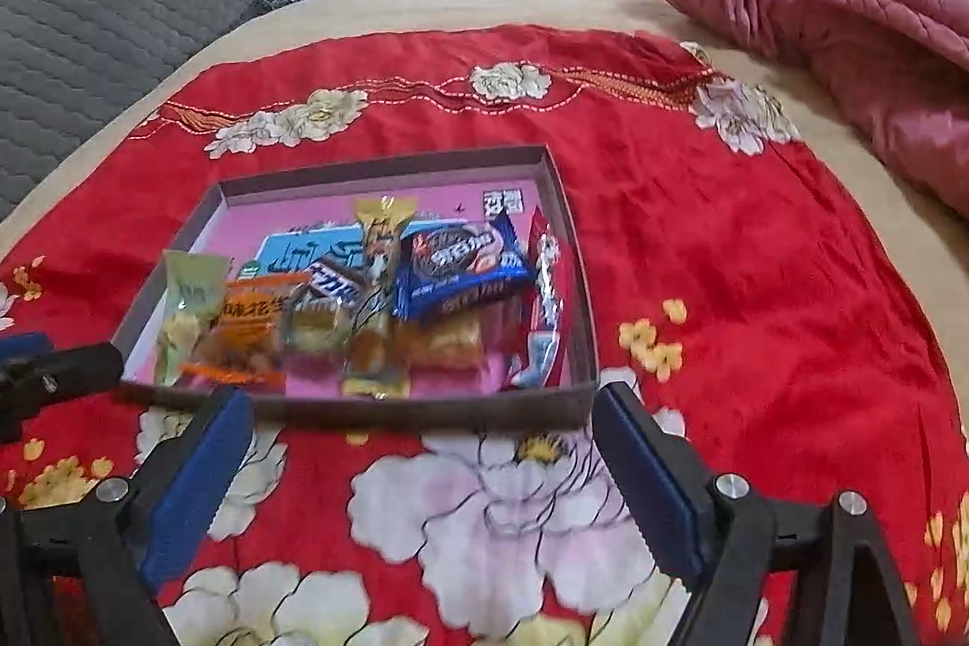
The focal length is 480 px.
Query: Pushing the red cloth located at (811,385) from its right side in the image, would it travel toward the middle or the edge of the photo?
[A] the middle
[B] the edge
Result: [A]
Query: Mirror this picture across its vertical midline: is the red cloth located at (811,385) now right or left of centre?
[A] left
[B] right
Result: [A]
